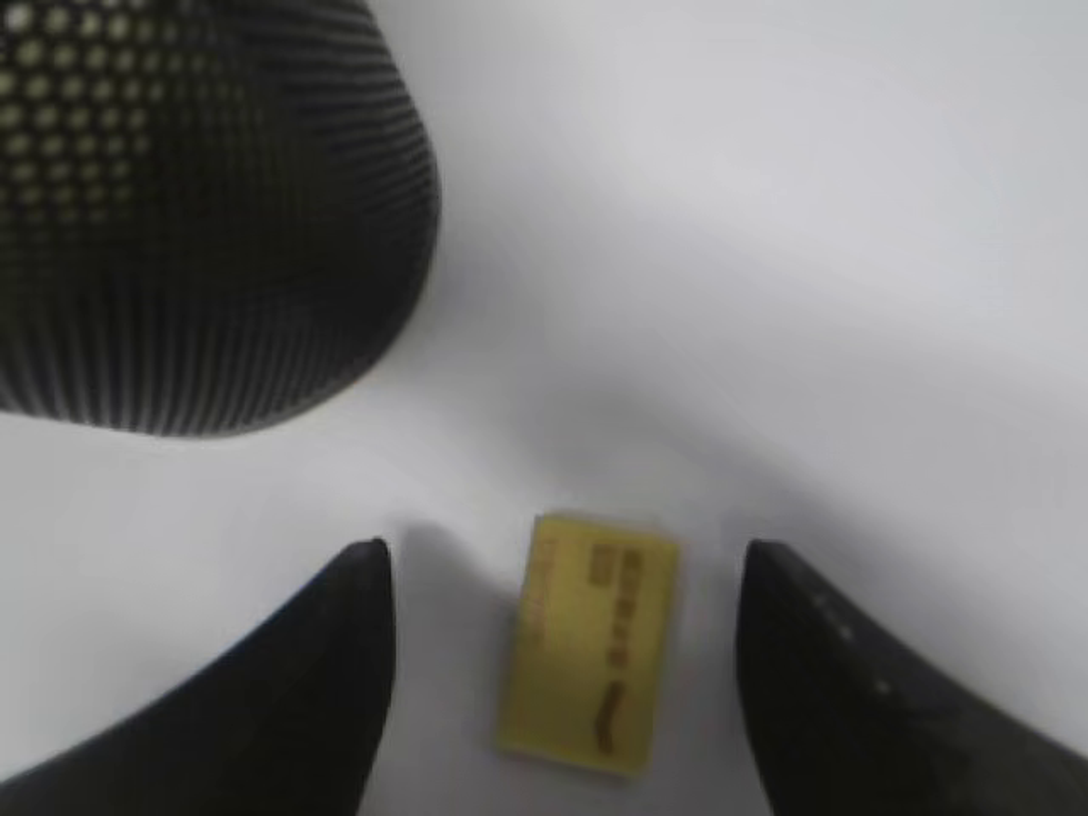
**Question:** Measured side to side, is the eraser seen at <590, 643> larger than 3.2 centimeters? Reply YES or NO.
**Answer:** NO

